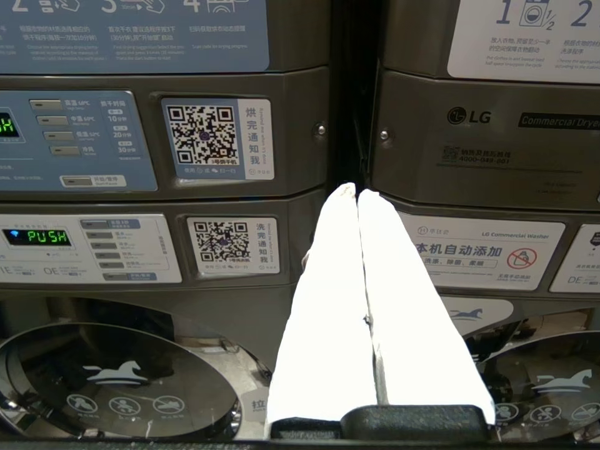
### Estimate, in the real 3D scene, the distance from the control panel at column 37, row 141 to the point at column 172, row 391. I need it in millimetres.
480

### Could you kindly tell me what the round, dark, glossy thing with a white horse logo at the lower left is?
A washing machine door

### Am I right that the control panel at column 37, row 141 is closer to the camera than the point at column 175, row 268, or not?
Yes.

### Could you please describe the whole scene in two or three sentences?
Grey commercial laundry machines are stacked side by side, with control panels, QR code stickers and instruction labels on their fronts. Two bright white gripper fingers reach up from the bottom of the view and meet near the middle. Round dark doors with a white horse logo are partly visible on the lower machines.

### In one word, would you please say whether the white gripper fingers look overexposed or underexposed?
Overexposed

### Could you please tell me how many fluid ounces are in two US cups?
Two US cups equal 16 US fluid ounces.

